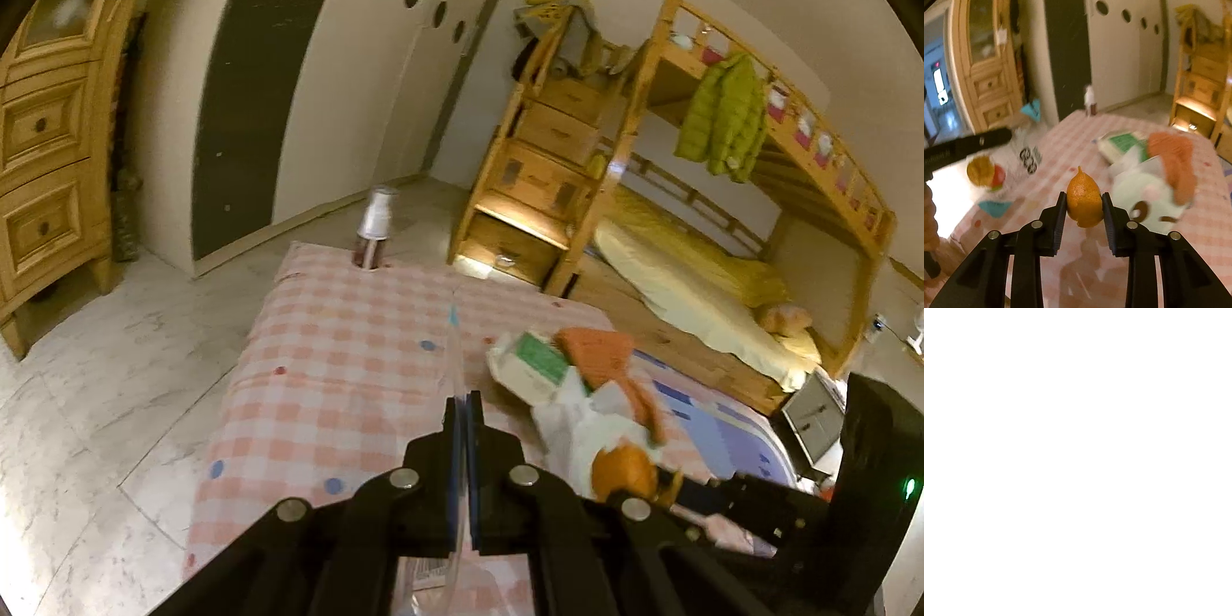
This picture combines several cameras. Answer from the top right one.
Weighing the orange peel at (1084, 201) against the checked tablecloth at (1201, 232) for camera distance, the nearer is the orange peel.
A straight line from pixel (1175, 237) to the orange peel at (1084, 201) would be 6.9 cm long.
The direct distance between pixel (1059, 114) and the checked tablecloth at (1201, 232) works out to 115.5 cm.
Pixel (1190, 93) sits 107.1 cm from the camera.
